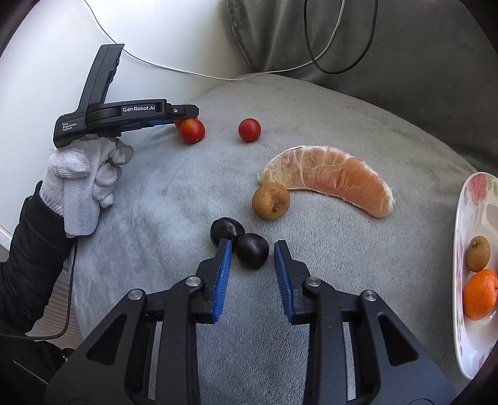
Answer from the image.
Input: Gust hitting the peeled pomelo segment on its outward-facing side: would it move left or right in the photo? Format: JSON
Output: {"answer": "left"}
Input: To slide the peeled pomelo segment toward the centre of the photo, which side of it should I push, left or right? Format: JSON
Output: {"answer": "right"}
